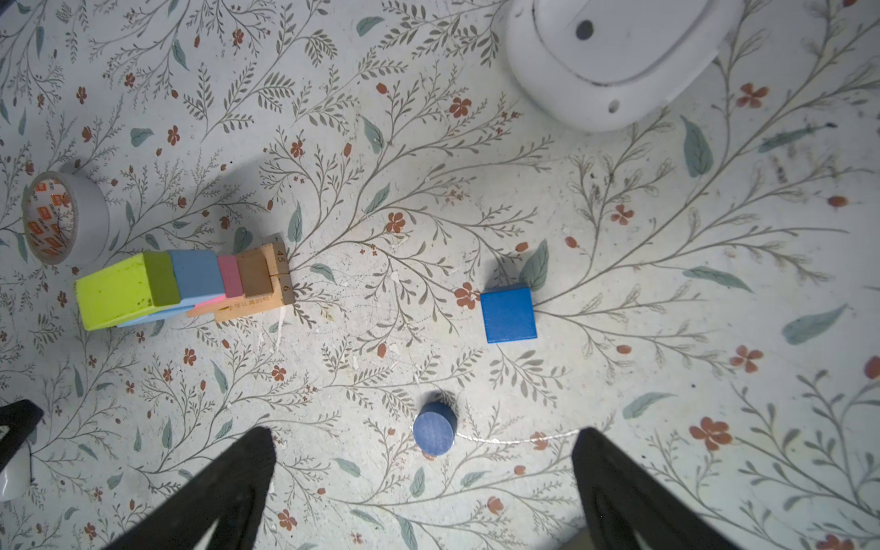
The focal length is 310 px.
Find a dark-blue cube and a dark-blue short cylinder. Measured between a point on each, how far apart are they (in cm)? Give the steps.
Dark-blue cube: at (509, 314), depth ≈ 18.7 cm
Dark-blue short cylinder: at (434, 429), depth ≈ 21.8 cm
Difference across the image ≈ 9.2 cm
Depth difference = 21.8 − 18.7 = 3.1 cm
Straight-line distance = √(difference across the image² + depth difference²) = √(9.2² + 3.1²) = 9.7 cm
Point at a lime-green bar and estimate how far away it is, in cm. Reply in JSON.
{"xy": [125, 290], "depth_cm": 17.2}
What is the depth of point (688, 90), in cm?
18.2
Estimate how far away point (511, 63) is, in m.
0.18
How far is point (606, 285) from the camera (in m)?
0.20
